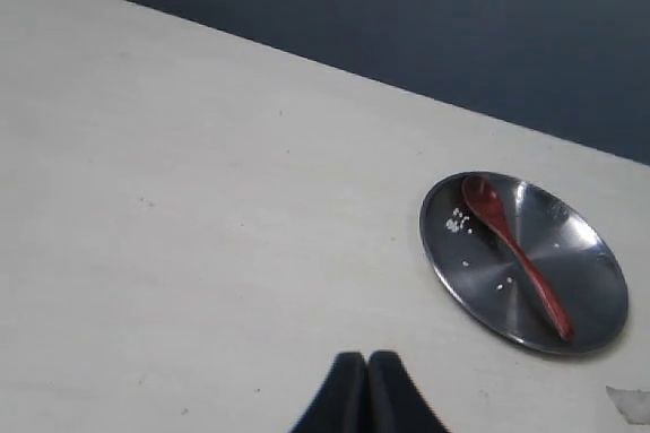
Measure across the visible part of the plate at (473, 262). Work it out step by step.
True size ~ 19.6 cm
Edges: (426, 198), (621, 328)
Size in the image = sqrt((621 - 426)**2 + (328 - 198)**2) = 234 px
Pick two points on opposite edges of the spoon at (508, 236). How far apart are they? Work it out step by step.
True size ~ 16.3 cm
Edges: (466, 177), (572, 326)
Size in the image = sqrt((572 - 466)**2 + (326 - 177)**2) = 183 px
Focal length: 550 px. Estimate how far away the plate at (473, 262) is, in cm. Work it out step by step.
Depth = focal length * true size / size in the image = 550 * 19.6 / 234 = 46.1 cm
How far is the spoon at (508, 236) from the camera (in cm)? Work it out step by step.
Depth = focal length * true size / size in the image = 550 * 16.3 / 183 = 49.0 cm
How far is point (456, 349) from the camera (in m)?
0.415
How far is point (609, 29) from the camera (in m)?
0.753
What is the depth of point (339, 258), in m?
0.434
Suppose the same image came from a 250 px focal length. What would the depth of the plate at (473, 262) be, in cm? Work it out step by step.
Depth = focal length * true size / size in the image = 250 * 19.6 / 234 = 20.9 cm
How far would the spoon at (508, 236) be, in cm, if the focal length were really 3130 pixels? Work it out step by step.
Depth = focal length * true size / size in the image = 3130 * 16.3 / 183 = 278.8 cm
